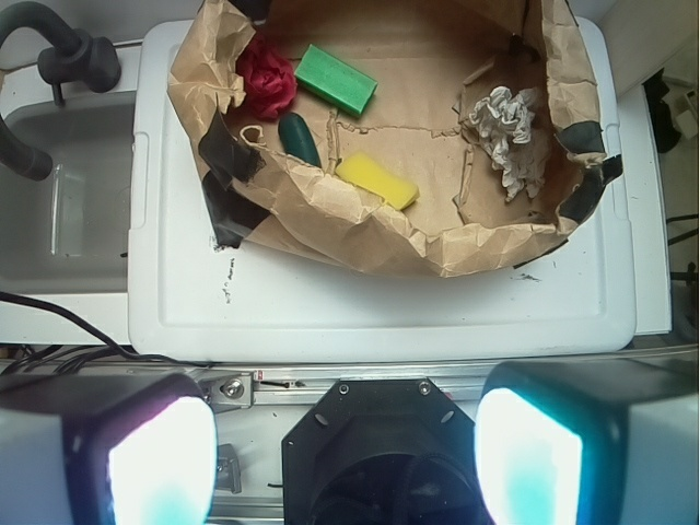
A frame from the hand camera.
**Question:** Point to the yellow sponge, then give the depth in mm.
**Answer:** [377, 181], 266 mm

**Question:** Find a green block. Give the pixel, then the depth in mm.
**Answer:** [337, 79], 281 mm

